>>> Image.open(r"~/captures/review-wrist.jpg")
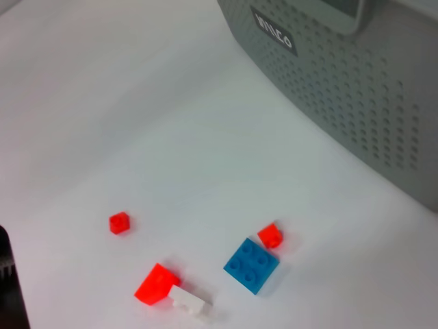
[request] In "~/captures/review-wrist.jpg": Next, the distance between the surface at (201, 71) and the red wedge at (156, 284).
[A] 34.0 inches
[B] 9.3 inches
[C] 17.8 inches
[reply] B
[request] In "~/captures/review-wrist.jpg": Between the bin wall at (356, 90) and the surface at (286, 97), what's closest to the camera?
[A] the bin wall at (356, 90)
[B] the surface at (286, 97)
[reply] A
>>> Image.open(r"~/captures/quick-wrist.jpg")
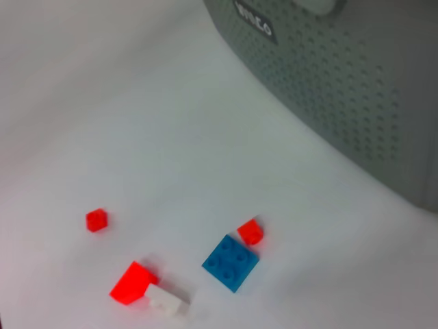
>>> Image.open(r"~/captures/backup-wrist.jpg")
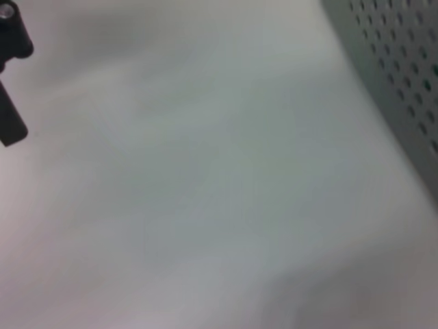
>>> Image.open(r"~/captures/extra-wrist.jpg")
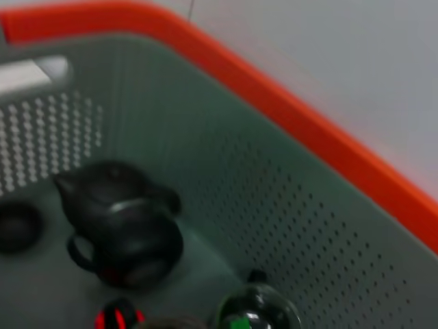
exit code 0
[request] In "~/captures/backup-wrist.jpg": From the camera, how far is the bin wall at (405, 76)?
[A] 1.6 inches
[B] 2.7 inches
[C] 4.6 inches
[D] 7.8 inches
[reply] D
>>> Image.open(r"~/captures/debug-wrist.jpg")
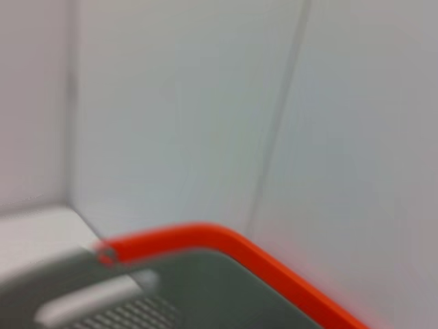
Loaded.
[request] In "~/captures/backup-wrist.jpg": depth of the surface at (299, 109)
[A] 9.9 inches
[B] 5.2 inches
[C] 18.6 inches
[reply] A
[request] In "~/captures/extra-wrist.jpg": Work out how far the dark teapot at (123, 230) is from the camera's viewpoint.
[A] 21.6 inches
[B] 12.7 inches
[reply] B
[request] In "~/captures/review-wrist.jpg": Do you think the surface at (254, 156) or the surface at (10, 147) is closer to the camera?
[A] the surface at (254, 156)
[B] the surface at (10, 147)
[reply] A
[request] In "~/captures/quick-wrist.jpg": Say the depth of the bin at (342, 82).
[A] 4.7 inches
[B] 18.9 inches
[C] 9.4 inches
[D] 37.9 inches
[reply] C
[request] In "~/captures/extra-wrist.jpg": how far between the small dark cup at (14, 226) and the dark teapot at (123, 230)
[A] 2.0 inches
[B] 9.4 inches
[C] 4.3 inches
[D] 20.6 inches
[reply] C
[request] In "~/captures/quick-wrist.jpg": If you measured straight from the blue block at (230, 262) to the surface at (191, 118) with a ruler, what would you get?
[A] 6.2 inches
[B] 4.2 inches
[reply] A
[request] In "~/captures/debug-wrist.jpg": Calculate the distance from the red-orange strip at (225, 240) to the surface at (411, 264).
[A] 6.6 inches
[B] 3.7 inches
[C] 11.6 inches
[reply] A
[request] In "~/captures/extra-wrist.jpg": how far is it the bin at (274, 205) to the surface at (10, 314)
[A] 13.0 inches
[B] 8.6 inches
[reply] B
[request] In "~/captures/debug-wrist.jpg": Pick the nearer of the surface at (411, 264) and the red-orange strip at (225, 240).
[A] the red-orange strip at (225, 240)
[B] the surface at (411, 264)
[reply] B
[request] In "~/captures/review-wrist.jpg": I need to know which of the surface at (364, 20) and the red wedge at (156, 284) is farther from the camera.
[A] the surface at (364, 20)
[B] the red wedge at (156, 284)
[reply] B
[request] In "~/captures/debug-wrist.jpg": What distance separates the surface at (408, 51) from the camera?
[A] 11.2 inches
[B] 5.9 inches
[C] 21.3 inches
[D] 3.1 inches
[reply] A
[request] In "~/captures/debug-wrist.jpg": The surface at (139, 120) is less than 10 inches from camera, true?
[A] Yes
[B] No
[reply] B
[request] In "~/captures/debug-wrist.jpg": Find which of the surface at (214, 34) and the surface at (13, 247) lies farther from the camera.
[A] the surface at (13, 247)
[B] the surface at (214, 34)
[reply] A
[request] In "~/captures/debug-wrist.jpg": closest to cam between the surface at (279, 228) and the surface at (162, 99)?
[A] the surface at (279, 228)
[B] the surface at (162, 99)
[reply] A
